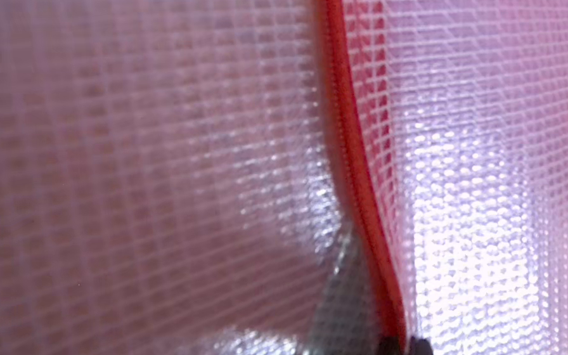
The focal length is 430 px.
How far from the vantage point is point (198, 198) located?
3.00 inches

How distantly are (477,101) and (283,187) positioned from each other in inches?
1.87

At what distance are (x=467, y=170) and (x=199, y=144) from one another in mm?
59

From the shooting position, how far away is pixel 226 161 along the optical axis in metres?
0.08

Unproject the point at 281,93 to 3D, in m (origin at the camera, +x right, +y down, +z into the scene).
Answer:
(0.000, -0.014, 0.077)

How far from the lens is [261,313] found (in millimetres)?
86

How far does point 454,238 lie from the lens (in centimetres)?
9.7

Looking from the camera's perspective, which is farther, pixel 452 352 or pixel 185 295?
pixel 452 352

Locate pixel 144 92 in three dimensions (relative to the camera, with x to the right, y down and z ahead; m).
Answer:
(-0.019, -0.012, 0.067)

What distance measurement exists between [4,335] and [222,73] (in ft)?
0.14

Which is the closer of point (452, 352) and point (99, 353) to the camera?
point (99, 353)

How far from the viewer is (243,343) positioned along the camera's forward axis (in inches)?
3.37

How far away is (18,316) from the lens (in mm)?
72

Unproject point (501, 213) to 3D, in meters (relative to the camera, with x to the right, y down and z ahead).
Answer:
(0.054, 0.009, 0.099)

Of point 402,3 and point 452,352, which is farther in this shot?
point 452,352

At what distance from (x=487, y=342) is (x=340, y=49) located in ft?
0.27

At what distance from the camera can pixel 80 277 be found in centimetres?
7.3

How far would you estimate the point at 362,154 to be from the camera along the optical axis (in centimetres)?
8.5

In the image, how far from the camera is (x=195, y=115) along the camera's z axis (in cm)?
7.1

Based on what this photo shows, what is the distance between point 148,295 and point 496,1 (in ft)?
0.28
